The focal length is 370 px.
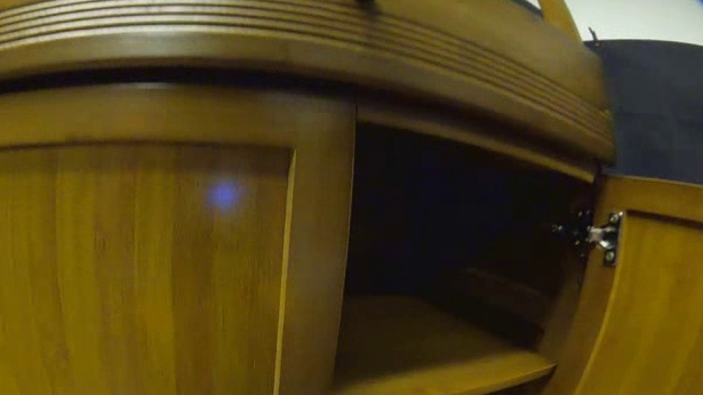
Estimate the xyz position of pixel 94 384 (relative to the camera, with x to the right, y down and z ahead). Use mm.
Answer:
(-142, 114, 141)

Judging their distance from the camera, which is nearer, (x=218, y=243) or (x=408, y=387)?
(x=218, y=243)

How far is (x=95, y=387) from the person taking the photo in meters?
0.14

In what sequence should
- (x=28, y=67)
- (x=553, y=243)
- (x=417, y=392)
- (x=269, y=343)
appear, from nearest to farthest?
(x=28, y=67) < (x=269, y=343) < (x=417, y=392) < (x=553, y=243)

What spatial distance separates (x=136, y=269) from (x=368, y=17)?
0.19 metres

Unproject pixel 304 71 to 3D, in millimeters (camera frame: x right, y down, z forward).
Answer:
(-19, -69, 164)

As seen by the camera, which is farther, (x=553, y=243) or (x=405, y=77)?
(x=553, y=243)

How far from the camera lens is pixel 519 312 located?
0.35m

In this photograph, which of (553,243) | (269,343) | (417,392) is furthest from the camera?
(553,243)

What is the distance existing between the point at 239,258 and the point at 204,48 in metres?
0.12

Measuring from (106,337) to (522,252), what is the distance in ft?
1.26

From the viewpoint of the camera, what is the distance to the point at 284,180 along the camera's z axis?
0.18 m

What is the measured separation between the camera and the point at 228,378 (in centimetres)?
17.3

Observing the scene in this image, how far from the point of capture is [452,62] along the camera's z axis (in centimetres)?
19.7

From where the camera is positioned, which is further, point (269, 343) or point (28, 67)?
point (269, 343)

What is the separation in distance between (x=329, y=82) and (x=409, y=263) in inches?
16.25

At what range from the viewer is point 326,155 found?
0.594 ft

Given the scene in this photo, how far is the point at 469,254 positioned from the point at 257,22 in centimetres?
39.1

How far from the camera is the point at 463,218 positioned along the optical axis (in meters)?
0.47

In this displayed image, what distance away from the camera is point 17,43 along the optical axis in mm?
107

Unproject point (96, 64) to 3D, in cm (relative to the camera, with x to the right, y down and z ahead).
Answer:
(-10.7, -7.7, 12.8)

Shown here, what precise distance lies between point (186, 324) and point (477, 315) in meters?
0.35

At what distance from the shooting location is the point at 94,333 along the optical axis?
0.14m
